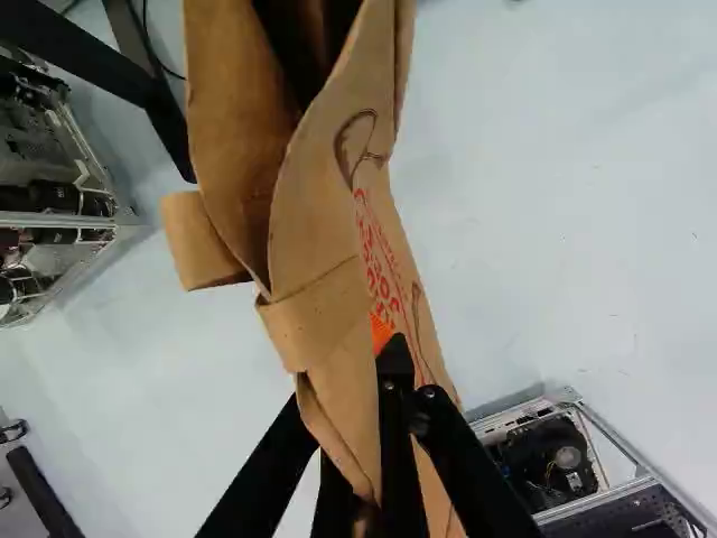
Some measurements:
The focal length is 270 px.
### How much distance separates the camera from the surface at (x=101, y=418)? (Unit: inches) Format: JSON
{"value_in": 34.2}

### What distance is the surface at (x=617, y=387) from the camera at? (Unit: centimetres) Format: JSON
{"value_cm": 67.6}

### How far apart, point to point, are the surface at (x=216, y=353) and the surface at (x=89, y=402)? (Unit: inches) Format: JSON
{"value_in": 21.1}

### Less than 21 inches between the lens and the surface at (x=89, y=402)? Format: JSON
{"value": false}

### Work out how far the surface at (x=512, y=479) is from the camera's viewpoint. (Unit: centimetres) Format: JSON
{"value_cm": 57.1}

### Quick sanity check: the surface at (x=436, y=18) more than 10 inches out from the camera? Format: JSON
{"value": true}

